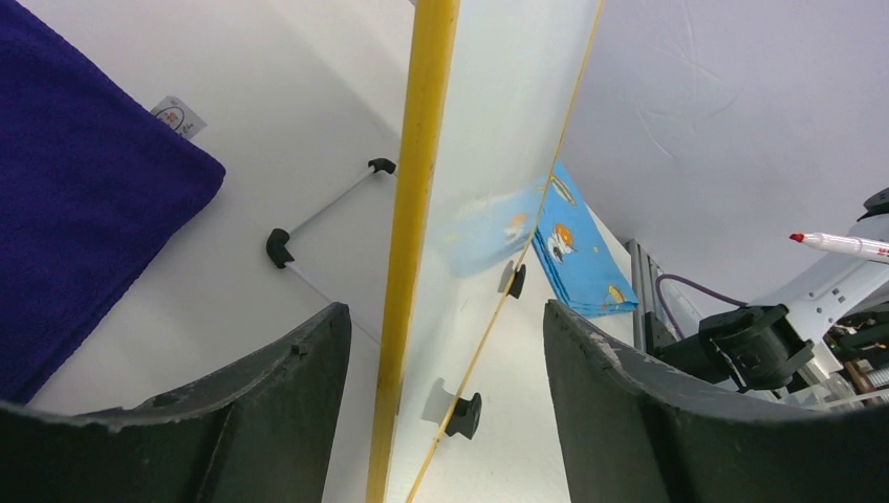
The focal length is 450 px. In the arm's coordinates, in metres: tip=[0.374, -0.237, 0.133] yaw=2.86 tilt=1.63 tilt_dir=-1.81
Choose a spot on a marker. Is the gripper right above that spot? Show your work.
Marker: at (865, 248)
Where the gripper would land: (445, 309)
Error right in the picture ≈ 0.171 m
Error up in the picture ≈ 0.055 m
Picture right, in the arm's axes = (cos(yaw), sin(yaw)) = (cos(2.86), sin(2.86)) = (-0.961, 0.278)
Picture up, in the arm's axes = (-sin(yaw), cos(yaw)) = (-0.278, -0.961)
Move = error right · picture right + error up · picture up = 0.171 · (-0.961, 0.278) + 0.055 · (-0.278, -0.961) = (-0.180, -0.005) m
Target = tip + move = (0.374, -0.237) + (-0.180, -0.005) = (0.194, -0.242) m
Length of the move = √((-0.180)² + (-0.005)²) = 0.180 m
Lined up (within 0.02 m)? 0.180 ≥ 0.02, so no
